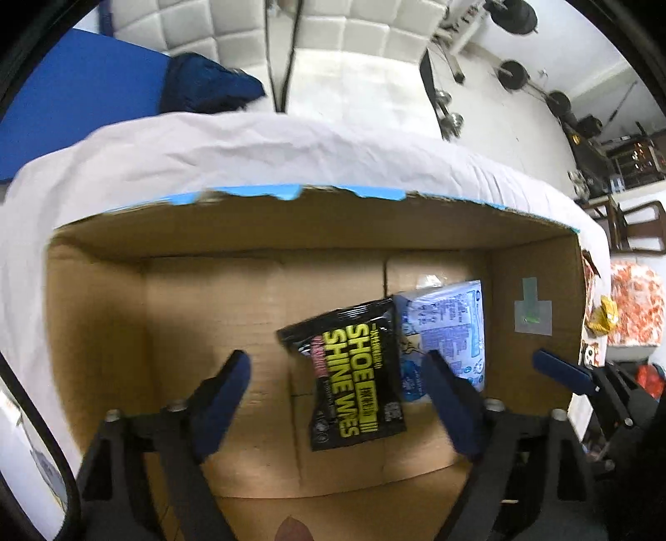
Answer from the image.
1. If you measured straight from the point at (428, 117) to the point at (505, 256) with a ruler, what would you get?
Close to 57.4 centimetres.
2. How much extra distance from the camera does the point at (497, 117) have compared with the point at (551, 326)?
The point at (497, 117) is farther by 103.2 centimetres.
3. Measure how far the point at (346, 96) and the point at (251, 395) are from each other.
approx 67.6 centimetres
4. From where this photo was taken, how far away is the point at (251, 395)?
Approximately 18.9 centimetres.
5. Quick one: the point at (510, 369) or the point at (346, 96), which is farther out from the camera?
The point at (346, 96) is the more distant one.
6. Tell me which of the point at (428, 117) and the point at (505, 256) is more distant from the lens.
The point at (428, 117) is farther.
7. The point at (551, 326) from the point at (510, 369), distance?
That's roughly 6.4 centimetres.
